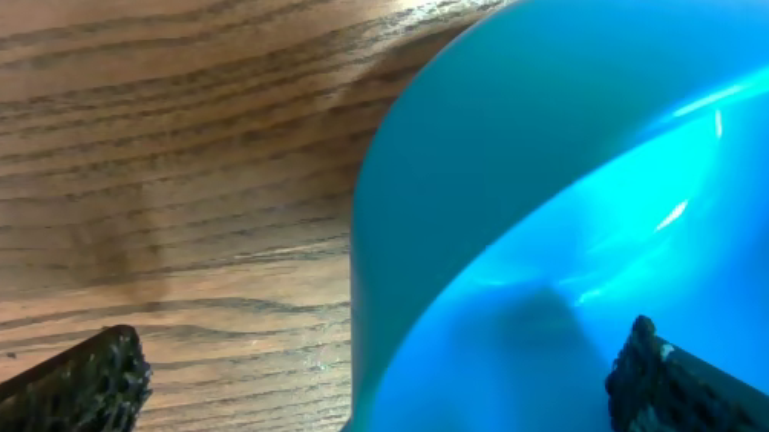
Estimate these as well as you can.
- How much approach distance remains between the fingertips and the blue bowl @ (610, 198)?
- 2.6 cm
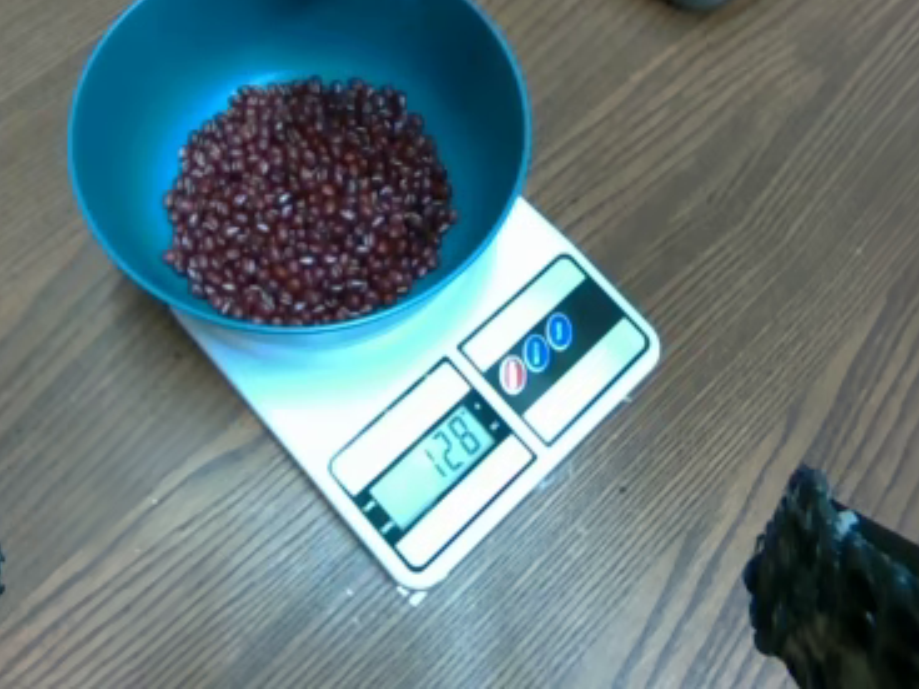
- How much approach distance remains between the fingertips and the blue bowl @ (250, 18)?
- 28.9 cm
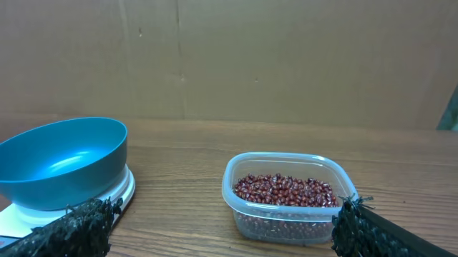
- How much approach distance remains between the fingertips and the white scale @ (21, 218)?
- 14.2 cm
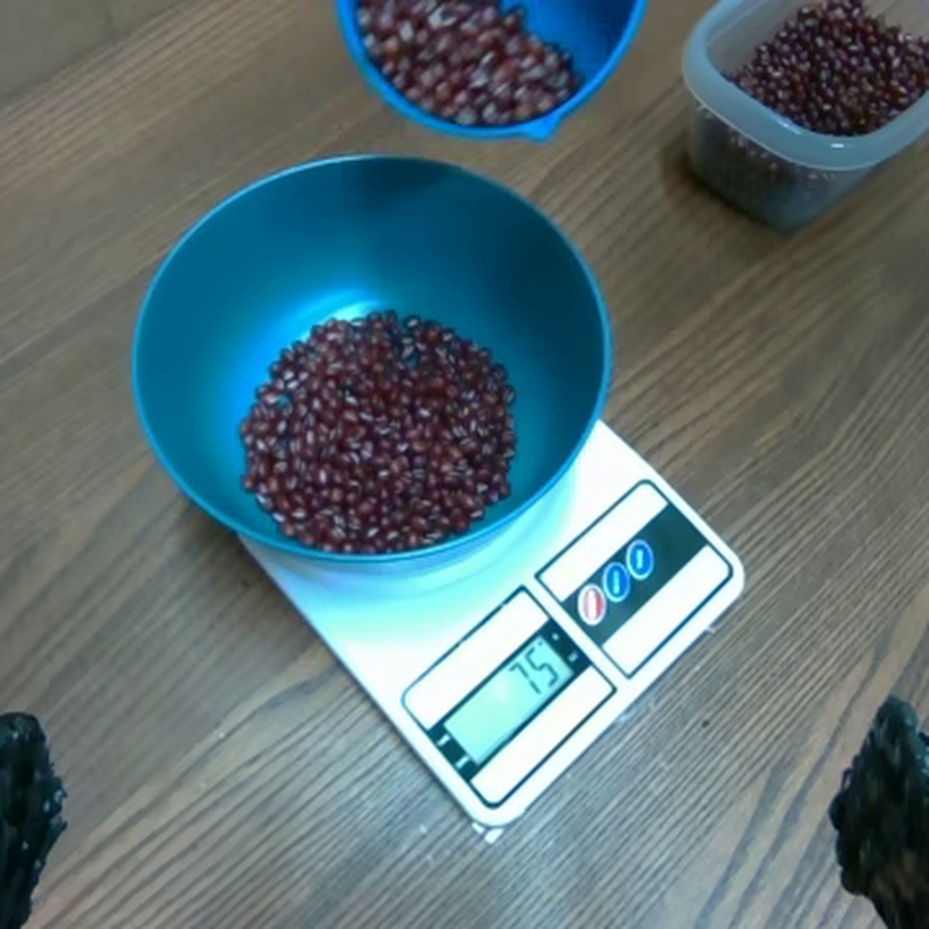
- How much approach distance remains between the fingertips and the smooth round blue bowl @ (367, 233)?
- 29.3 cm
